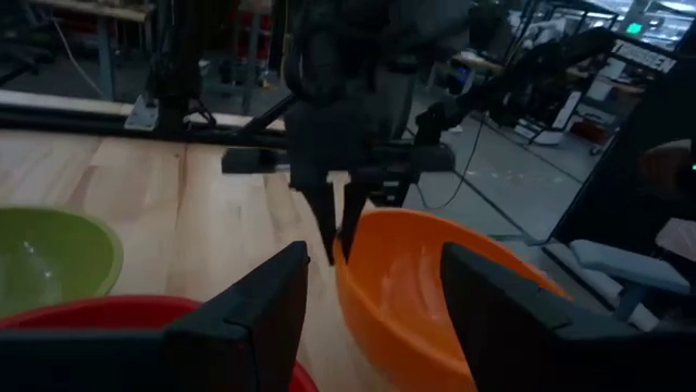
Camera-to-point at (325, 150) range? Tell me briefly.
235 millimeters.

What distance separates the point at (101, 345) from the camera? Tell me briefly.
About 34 millimeters.

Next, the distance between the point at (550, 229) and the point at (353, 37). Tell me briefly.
They're about 2883 millimeters apart.

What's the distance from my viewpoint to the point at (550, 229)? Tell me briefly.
Somewhere near 2661 millimeters.

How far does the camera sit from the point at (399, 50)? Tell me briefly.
That's 228 millimeters.

